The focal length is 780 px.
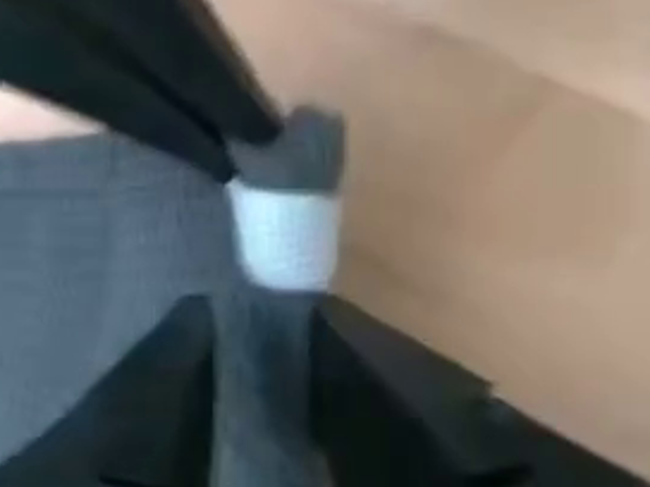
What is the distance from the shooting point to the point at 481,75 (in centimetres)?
15.8

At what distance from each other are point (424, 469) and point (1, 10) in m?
0.076

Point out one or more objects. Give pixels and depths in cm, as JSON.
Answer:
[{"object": "small white tag", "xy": [283, 230], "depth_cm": 11.2}]

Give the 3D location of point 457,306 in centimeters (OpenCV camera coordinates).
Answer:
(2.3, 1.1, 14.5)

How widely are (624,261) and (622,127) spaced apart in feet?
0.082

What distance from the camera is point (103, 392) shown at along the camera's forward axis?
7.1cm

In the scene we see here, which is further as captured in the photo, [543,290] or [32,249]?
[32,249]

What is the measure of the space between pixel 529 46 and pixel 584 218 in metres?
0.038

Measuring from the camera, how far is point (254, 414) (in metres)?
0.149

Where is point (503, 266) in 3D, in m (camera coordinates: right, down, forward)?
(0.031, 0.004, 0.144)

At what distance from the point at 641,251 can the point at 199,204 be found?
0.289ft

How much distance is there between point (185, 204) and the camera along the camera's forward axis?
17.5cm

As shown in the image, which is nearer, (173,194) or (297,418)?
(297,418)

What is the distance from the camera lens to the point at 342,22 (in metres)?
0.176

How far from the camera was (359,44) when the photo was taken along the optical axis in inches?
6.76

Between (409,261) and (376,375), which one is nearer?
(376,375)

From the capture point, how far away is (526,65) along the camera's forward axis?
156mm

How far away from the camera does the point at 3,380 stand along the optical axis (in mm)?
178
